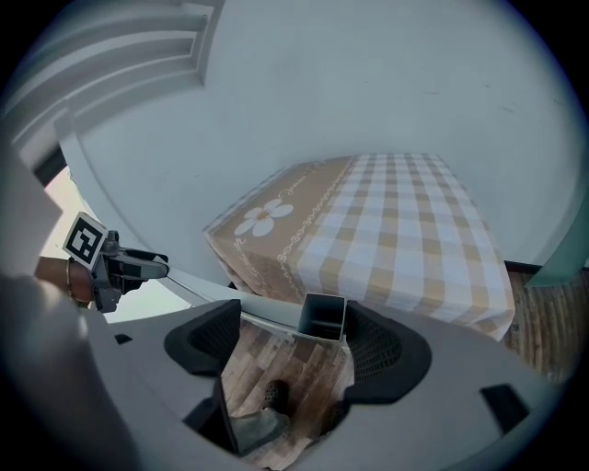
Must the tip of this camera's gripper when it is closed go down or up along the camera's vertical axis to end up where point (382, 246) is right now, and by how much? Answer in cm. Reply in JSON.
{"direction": "up", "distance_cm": 3.3}

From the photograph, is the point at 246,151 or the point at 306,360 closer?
the point at 306,360

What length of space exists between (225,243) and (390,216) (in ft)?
1.35

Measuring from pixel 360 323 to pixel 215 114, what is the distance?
1.35 meters

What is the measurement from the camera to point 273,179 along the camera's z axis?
656 mm

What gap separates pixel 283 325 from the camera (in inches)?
3.27

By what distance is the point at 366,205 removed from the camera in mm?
279

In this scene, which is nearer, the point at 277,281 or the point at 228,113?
the point at 277,281

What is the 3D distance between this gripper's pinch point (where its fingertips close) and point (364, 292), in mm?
130

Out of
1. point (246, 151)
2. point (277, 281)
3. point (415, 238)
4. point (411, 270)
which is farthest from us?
point (246, 151)

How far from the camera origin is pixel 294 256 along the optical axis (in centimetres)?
24.3

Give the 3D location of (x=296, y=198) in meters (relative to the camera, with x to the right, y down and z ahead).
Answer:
(0.014, -0.106, 0.412)

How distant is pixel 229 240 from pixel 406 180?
0.51m

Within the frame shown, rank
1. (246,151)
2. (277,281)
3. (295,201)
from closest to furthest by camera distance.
(277,281)
(295,201)
(246,151)

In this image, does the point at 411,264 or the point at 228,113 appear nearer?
the point at 411,264

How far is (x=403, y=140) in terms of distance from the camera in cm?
45.5

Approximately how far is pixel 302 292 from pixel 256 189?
1.716 feet

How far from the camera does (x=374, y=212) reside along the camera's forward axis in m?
0.26

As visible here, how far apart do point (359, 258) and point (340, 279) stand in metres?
0.04

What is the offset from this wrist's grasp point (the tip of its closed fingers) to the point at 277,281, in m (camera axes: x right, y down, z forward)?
(-0.030, 0.069, 0.234)

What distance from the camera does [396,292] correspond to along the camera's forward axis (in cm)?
14.6

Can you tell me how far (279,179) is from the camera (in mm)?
624

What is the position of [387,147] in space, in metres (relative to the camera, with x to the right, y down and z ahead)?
(0.445, -0.400, 0.516)

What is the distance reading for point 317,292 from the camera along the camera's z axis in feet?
0.83

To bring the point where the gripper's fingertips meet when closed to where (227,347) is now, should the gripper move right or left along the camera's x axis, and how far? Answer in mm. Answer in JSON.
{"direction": "left", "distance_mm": 32}

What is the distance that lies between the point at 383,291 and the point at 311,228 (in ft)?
0.57

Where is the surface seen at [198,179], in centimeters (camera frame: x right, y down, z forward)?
(-64.4, -36.9, 82.0)
